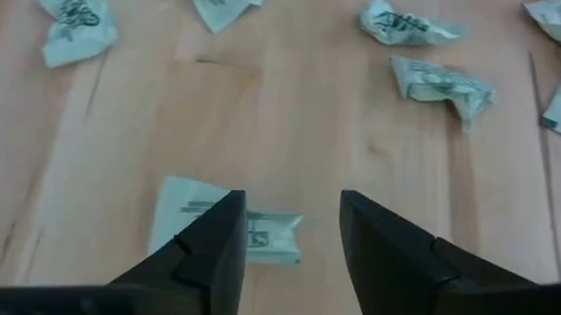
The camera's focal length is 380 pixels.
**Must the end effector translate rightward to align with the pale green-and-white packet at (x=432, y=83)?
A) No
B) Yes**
B

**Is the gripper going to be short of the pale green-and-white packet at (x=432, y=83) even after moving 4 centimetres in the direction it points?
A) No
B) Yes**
B

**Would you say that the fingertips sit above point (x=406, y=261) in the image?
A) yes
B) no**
A

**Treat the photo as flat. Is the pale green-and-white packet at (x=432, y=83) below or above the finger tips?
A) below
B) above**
B

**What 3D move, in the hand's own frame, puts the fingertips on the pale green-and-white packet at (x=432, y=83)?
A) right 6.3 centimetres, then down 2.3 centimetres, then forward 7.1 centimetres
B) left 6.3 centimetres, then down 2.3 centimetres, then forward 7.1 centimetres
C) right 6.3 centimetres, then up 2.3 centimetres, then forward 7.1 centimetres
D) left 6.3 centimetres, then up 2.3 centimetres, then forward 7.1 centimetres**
C

